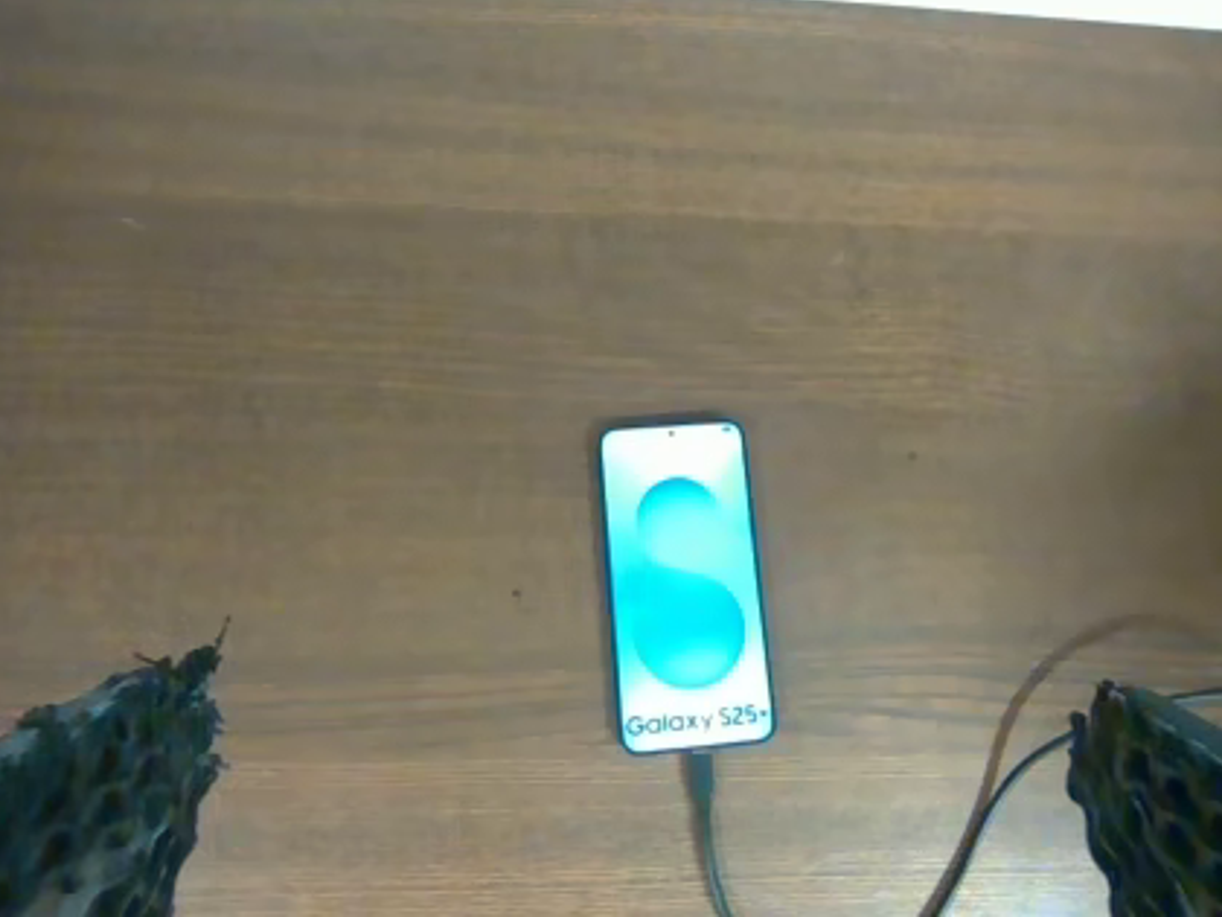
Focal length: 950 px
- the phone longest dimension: 16.0 cm.
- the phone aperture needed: 7.6 cm.
